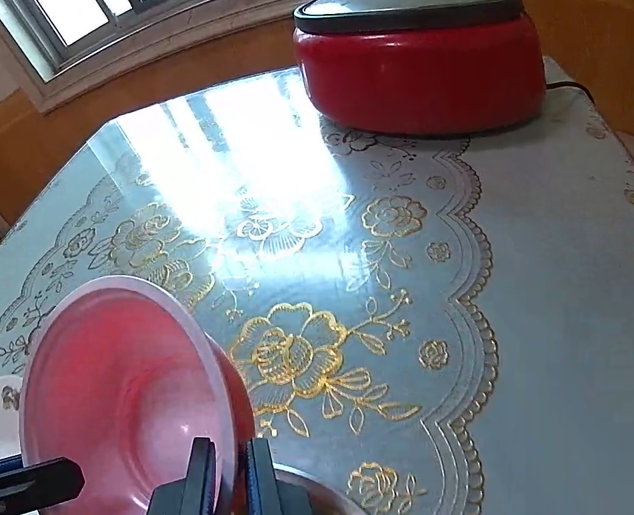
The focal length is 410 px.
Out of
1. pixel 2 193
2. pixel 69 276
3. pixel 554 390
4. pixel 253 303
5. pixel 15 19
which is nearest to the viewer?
pixel 554 390

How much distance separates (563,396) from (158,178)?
53.9cm

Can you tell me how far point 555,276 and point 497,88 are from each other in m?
0.22

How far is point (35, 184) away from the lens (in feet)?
6.41

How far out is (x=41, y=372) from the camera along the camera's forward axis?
14.2cm

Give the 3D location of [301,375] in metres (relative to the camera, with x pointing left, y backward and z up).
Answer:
(0.010, -0.268, -0.079)

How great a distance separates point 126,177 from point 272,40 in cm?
92.5

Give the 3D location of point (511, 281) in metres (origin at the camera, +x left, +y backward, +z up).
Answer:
(-0.146, -0.282, -0.011)

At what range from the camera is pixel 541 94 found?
1.331 ft

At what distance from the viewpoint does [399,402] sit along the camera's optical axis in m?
0.24

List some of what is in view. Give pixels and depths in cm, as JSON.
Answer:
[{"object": "pink bowl", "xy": [131, 388], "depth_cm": 16.3}]

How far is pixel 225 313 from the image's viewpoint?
0.33m

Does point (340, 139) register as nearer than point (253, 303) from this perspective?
No

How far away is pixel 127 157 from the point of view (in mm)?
650

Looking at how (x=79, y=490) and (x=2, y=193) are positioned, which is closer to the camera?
(x=79, y=490)

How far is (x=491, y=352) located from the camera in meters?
0.25

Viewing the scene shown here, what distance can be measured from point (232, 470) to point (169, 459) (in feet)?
0.23

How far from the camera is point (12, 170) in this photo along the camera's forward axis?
1.89m
